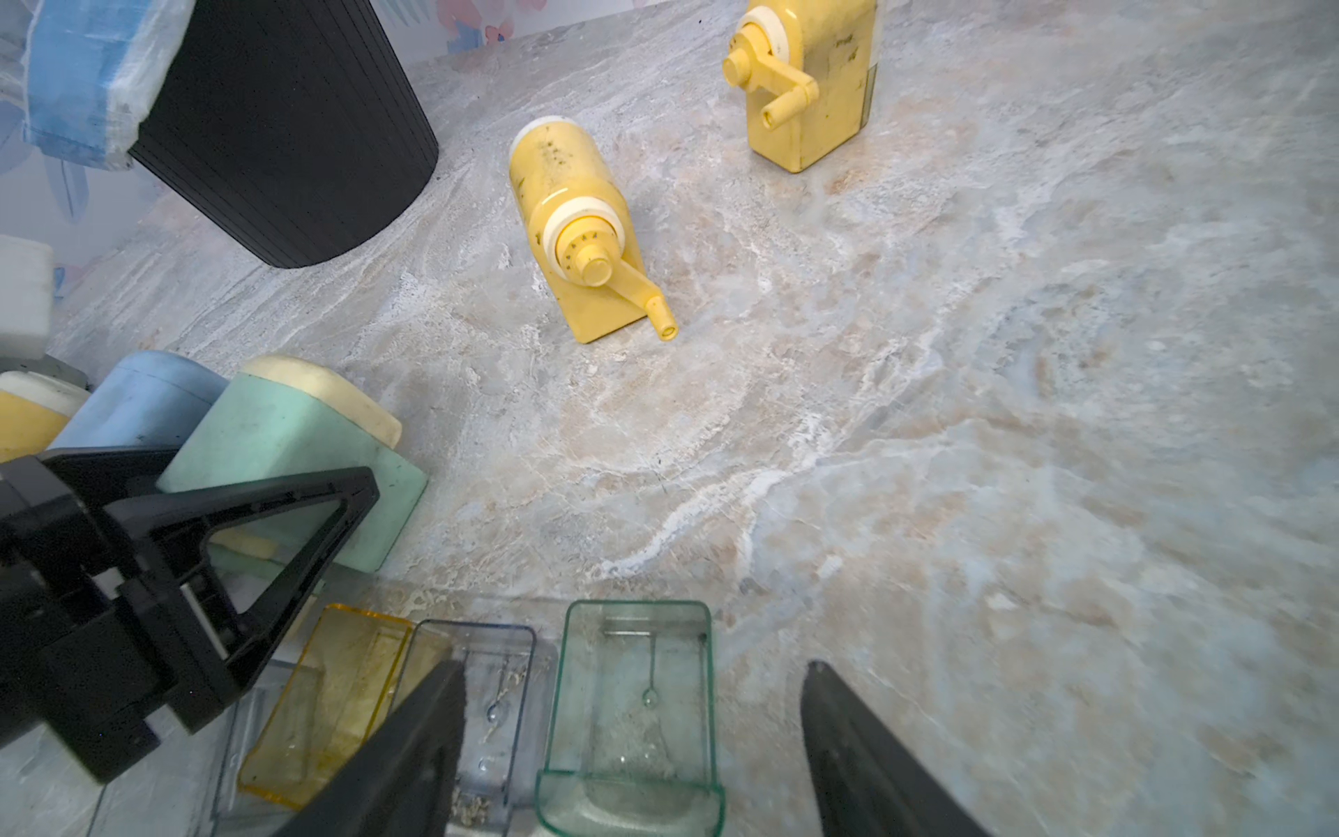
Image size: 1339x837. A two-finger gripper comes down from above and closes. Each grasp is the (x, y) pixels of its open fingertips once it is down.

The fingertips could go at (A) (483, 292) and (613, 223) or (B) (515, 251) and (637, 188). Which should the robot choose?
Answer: B

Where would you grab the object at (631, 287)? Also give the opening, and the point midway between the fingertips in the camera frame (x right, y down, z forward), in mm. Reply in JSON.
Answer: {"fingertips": [[517, 269], [646, 201]], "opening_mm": 68, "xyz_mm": [-28, -81, 222]}

